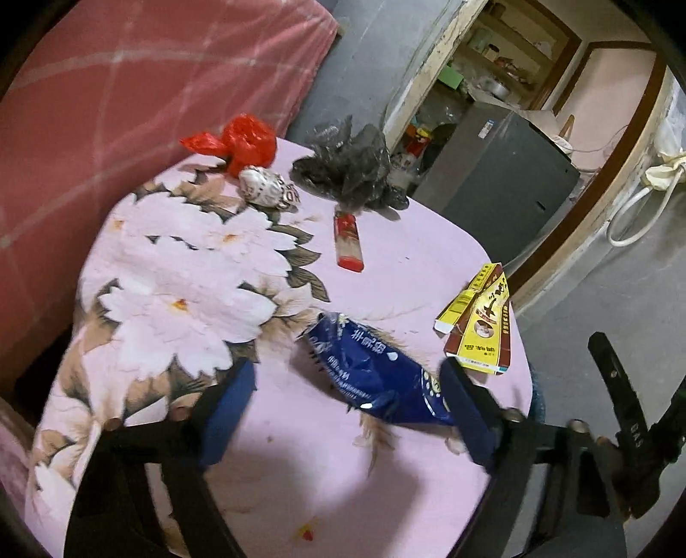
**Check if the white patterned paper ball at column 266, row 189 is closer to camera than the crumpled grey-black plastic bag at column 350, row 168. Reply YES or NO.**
YES

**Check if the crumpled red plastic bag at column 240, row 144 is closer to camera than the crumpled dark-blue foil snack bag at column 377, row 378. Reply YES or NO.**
NO

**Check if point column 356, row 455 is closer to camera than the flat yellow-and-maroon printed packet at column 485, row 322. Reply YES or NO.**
YES

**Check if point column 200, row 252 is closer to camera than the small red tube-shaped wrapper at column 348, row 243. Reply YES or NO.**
YES

